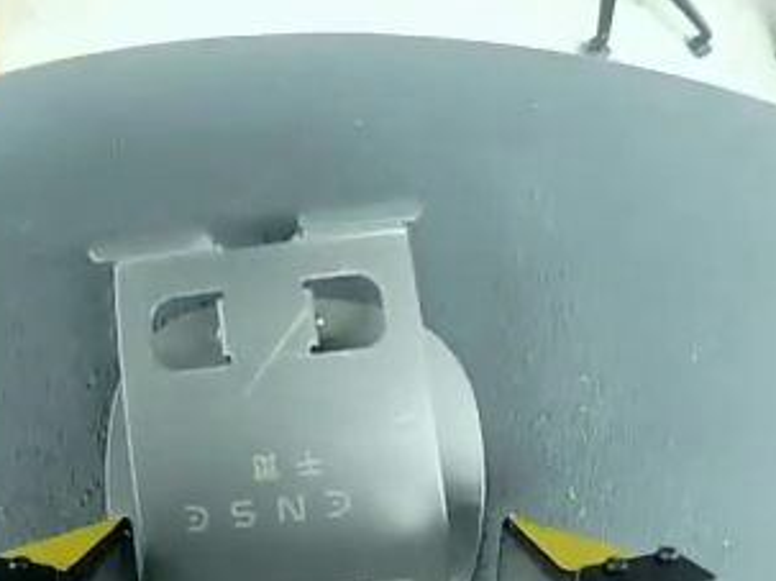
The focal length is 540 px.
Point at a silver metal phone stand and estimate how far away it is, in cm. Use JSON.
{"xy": [288, 451], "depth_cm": 10.0}
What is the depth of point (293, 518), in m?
0.098
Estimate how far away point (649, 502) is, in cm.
11.9
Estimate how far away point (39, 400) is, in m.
0.120
